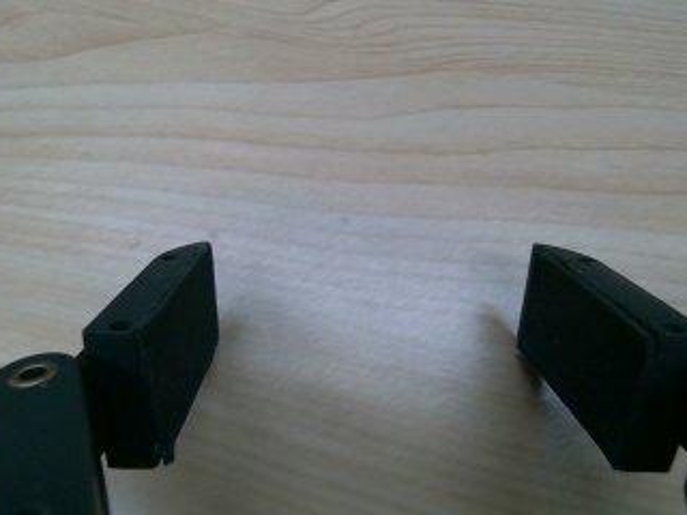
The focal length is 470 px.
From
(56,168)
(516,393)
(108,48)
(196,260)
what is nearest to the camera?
(196,260)

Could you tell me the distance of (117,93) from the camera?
0.450ft

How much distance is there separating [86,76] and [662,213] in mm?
169

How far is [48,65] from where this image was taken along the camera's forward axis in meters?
0.14

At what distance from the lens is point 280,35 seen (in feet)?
0.49

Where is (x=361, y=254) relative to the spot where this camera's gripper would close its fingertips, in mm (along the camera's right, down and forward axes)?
(-1, -7, 2)

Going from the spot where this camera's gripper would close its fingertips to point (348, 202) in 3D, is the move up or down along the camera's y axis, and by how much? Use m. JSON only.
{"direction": "up", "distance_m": 0.021}

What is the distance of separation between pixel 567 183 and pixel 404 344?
2.55 inches

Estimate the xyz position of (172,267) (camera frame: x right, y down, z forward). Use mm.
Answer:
(-29, 2, 78)

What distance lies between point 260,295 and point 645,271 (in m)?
0.09

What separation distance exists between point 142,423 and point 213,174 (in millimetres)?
77

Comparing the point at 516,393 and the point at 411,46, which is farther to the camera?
the point at 411,46

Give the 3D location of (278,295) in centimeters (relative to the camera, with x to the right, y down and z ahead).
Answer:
(-1.5, 0.9, 10.9)

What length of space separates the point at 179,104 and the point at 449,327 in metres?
0.10

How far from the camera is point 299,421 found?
0.317ft

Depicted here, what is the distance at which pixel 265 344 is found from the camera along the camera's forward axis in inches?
4.09

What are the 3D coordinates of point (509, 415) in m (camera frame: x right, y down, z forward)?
(0.035, 0.033, 0.099)

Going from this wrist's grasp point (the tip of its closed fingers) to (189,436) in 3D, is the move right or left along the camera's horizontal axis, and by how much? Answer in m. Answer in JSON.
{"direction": "left", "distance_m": 0.037}

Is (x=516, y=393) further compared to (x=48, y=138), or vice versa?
(x=48, y=138)

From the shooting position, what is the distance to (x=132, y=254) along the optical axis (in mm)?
113

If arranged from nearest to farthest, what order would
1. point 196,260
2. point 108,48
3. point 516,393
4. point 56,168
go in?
point 196,260 → point 516,393 → point 56,168 → point 108,48

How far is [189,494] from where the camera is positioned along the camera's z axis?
90 mm

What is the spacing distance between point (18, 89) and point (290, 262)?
10.3cm

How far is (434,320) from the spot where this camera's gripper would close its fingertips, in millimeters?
18

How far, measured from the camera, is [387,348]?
0.342 feet

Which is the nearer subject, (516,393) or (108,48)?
(516,393)

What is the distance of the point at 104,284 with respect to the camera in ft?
0.36
